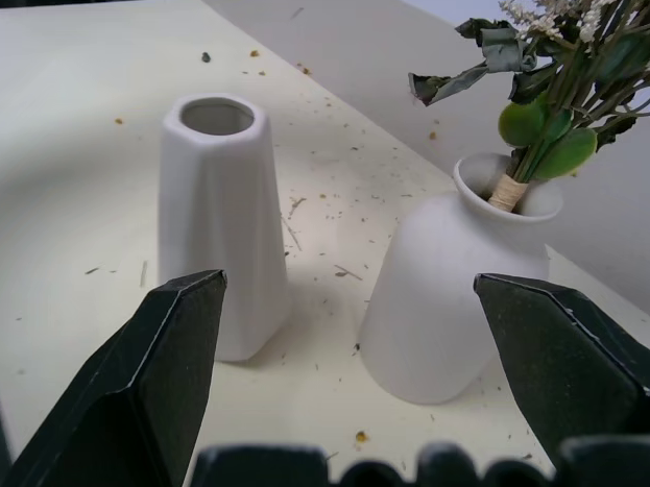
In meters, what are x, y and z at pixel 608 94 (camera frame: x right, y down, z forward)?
(0.109, -0.058, 0.159)

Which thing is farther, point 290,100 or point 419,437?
point 290,100

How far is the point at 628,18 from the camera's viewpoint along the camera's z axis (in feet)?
0.455

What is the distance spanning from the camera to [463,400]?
0.262m

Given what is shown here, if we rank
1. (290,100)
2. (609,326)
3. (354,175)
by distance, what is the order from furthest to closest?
(290,100), (354,175), (609,326)

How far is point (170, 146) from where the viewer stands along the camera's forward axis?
0.164m

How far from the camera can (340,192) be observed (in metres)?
0.393

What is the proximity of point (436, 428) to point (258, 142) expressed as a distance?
0.195 meters

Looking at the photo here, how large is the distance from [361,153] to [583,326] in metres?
0.397

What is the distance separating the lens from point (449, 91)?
0.547 feet

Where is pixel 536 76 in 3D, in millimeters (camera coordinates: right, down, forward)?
(76, -60, 147)

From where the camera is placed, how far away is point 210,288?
0.094m

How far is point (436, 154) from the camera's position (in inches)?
18.05

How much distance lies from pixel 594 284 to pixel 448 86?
29.1 cm

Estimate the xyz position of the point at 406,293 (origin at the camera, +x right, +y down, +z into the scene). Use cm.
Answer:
(4.2, 2.6, 21.6)

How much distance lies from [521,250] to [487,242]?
16 mm

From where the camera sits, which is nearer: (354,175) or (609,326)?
(609,326)

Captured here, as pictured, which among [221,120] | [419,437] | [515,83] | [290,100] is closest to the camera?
[515,83]

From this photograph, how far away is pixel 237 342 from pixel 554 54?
0.209m

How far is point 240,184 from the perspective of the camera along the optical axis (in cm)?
17.7

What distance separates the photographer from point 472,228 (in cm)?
19.0

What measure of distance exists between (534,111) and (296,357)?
0.190 metres

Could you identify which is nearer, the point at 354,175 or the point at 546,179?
the point at 546,179
